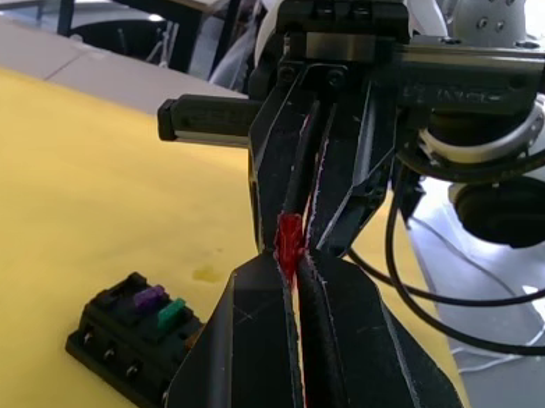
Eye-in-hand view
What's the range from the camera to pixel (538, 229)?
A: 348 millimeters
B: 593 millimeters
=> A
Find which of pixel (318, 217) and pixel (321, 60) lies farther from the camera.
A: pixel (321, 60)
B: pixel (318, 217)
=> A
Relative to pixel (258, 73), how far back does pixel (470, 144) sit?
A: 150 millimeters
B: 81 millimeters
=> A
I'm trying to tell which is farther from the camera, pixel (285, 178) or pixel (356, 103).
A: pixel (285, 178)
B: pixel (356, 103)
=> B
